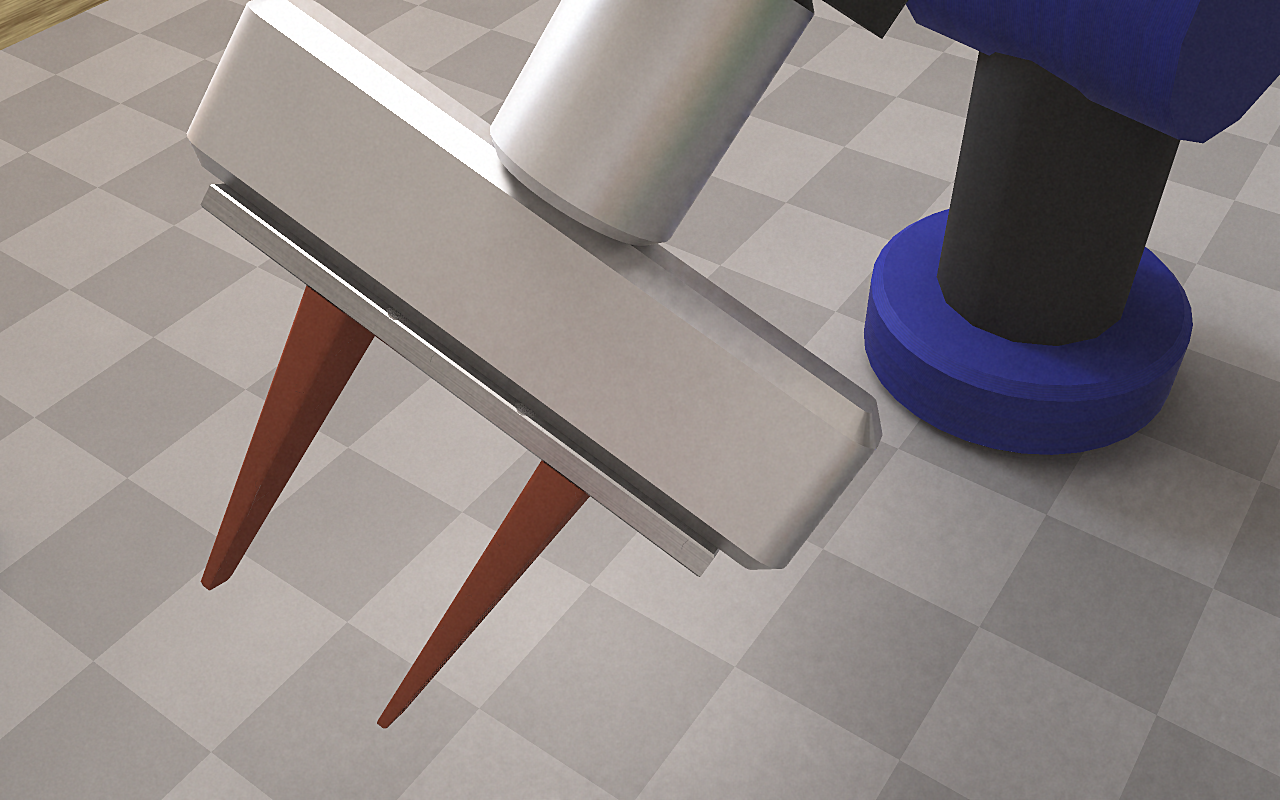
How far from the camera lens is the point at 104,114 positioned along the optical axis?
634 millimetres

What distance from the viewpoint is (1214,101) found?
13.81 inches

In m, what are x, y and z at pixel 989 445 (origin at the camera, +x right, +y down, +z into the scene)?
(0.128, 0.017, 0.438)

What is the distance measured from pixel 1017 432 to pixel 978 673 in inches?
3.83

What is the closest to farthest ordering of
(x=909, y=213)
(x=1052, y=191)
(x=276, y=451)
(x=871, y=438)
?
(x=871, y=438), (x=276, y=451), (x=1052, y=191), (x=909, y=213)

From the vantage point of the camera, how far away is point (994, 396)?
1.386ft

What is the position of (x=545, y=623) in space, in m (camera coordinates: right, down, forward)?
(-0.031, 0.073, 0.393)

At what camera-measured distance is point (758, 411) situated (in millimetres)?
230

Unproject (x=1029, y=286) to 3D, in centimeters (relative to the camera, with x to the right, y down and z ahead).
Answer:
(13.6, -4.0, 41.6)

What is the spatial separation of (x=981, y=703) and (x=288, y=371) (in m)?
0.233

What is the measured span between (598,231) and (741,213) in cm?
33.5

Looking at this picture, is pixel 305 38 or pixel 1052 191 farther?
pixel 1052 191

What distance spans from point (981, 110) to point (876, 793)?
0.725ft

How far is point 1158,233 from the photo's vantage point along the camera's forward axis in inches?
21.12

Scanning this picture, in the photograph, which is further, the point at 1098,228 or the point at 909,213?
the point at 909,213

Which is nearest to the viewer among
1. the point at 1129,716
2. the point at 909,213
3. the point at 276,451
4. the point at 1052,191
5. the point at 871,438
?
the point at 871,438

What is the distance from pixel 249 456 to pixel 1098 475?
30.3cm

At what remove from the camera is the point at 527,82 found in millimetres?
227

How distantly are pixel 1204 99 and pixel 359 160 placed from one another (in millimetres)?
246

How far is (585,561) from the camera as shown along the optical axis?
411 millimetres

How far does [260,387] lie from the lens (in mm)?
478

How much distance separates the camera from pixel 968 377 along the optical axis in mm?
425

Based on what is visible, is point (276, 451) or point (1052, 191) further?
point (1052, 191)
